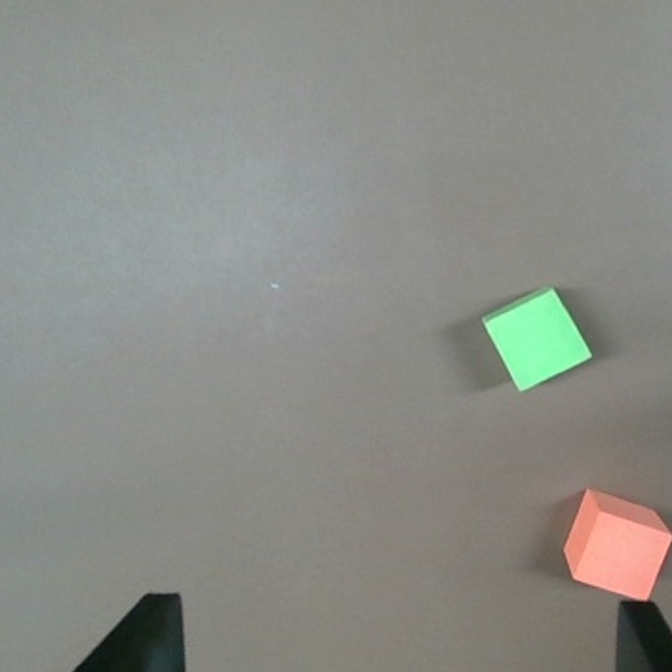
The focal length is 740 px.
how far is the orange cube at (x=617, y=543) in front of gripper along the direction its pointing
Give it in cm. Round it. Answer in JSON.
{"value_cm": 41}
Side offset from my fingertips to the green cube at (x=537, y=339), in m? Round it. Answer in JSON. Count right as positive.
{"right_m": 0.08}
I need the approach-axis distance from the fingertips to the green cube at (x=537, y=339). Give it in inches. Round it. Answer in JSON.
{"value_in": 16}
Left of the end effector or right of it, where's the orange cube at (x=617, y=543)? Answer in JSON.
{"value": "right"}
